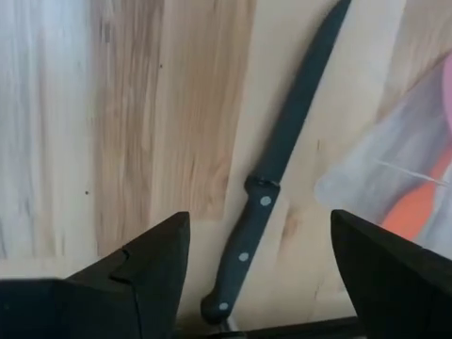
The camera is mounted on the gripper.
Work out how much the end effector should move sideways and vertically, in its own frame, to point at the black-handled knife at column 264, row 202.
right by 0.5 centimeters and down by 2.4 centimeters
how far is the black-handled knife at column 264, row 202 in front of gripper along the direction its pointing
around 6.9 centimeters
